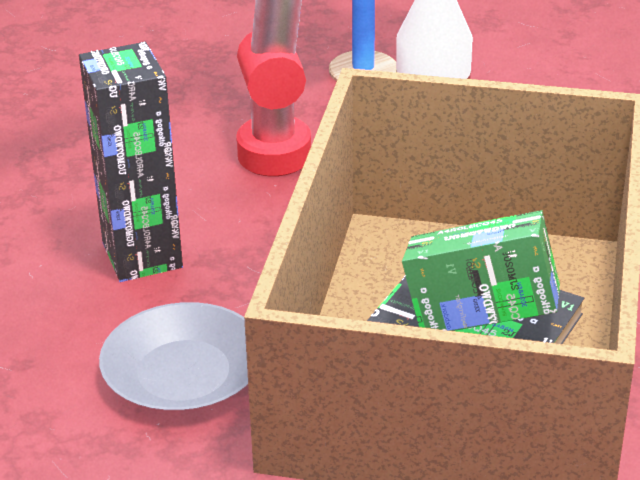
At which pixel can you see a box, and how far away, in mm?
[132, 159], 1395 mm

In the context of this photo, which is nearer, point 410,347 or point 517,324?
point 410,347

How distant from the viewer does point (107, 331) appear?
140.9 cm

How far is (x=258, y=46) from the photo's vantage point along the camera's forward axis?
1549 mm

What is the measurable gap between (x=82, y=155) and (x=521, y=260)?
0.589 m

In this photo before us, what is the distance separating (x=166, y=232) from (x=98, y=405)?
209 millimetres

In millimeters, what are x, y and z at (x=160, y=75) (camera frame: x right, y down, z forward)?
(-147, -151, 1358)

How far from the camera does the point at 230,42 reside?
6.133 feet

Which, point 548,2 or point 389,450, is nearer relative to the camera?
point 389,450

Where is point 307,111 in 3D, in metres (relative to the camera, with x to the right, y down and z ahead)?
(-0.015, -0.151, 1.730)

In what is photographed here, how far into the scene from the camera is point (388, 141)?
4.900 ft

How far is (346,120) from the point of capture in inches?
57.08

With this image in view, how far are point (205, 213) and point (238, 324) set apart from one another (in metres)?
0.216

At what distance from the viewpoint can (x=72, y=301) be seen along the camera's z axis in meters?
1.447

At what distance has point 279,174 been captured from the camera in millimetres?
1615

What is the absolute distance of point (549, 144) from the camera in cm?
145.7

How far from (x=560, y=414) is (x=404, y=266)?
0.230 m

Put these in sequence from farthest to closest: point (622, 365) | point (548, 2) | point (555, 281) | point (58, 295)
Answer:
1. point (548, 2)
2. point (58, 295)
3. point (555, 281)
4. point (622, 365)
